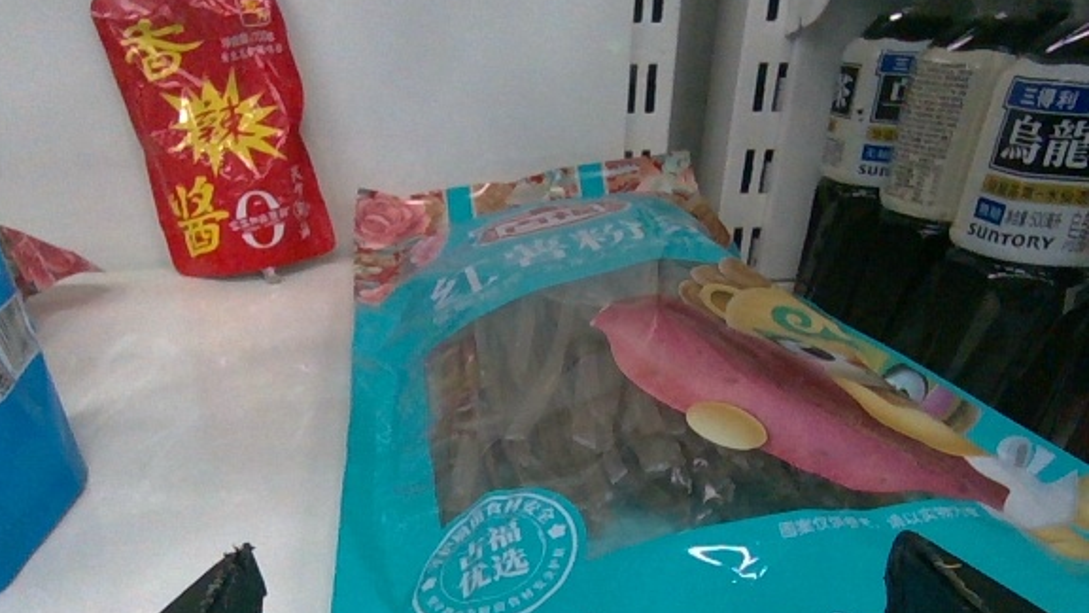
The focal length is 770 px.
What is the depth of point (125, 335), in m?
0.367
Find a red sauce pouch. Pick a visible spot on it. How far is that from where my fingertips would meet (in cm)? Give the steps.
Where the fingertips would meet: pixel (567, 584), depth ≈ 10.0 cm
Red sauce pouch: pixel (210, 118), depth ≈ 40.1 cm
Forward = object depth − fingertip depth = 40.1 − 10.0 = 30.1 cm
Right of the fingertips ≈ -16.2 cm
Down from the fingertips ≈ -17.8 cm
Straight-line distance = √(forward² + right² + down²) = √(30.1² + (-16.2)² + (-17.8)²) = 38.5 cm
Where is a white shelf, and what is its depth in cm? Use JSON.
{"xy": [203, 430], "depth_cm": 29.5}
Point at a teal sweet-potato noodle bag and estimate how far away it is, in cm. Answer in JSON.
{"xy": [672, 507], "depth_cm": 17.9}
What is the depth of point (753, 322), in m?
0.260
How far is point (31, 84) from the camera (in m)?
0.398
